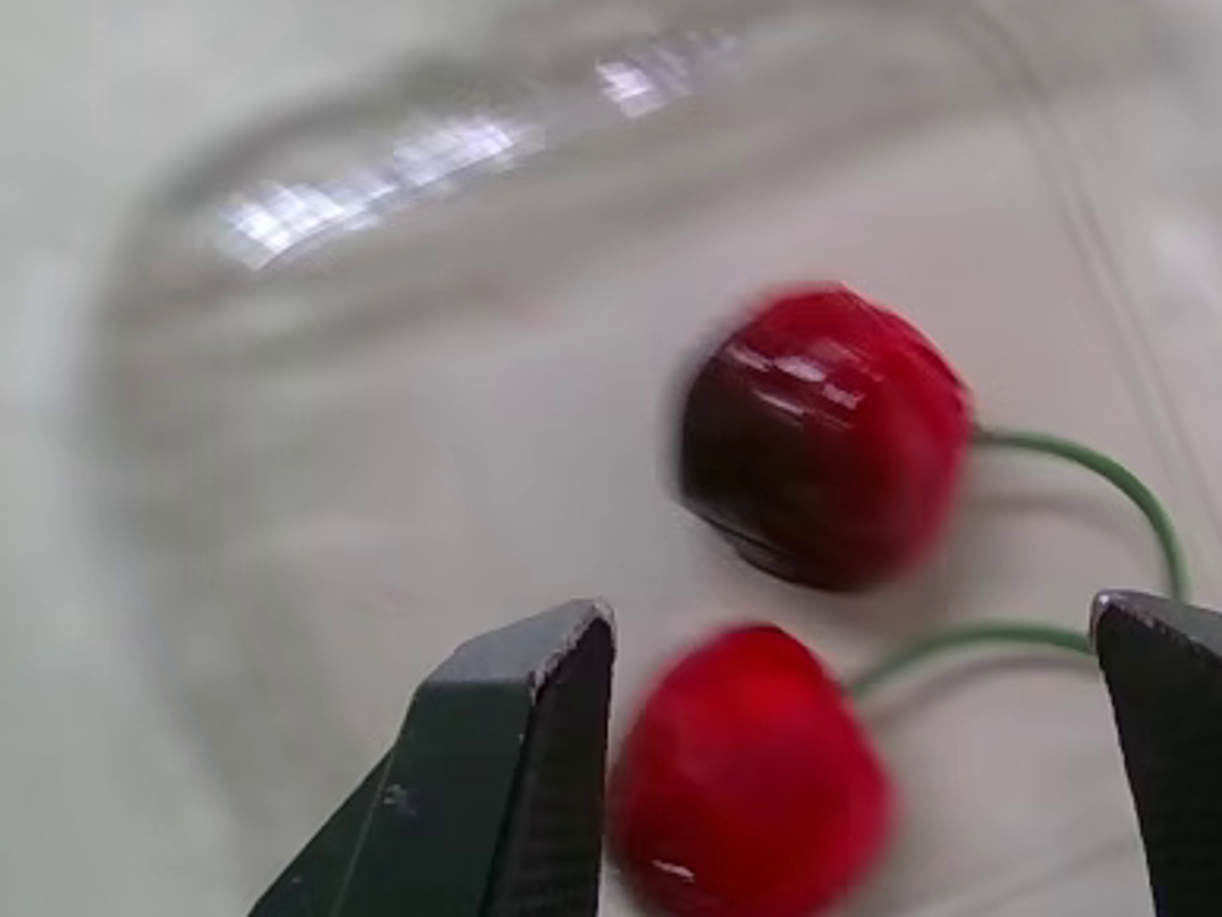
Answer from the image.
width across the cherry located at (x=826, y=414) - 3.2 centimeters.
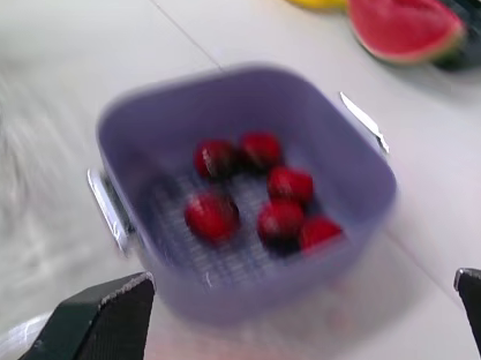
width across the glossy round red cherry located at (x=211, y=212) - 3.2 centimeters.
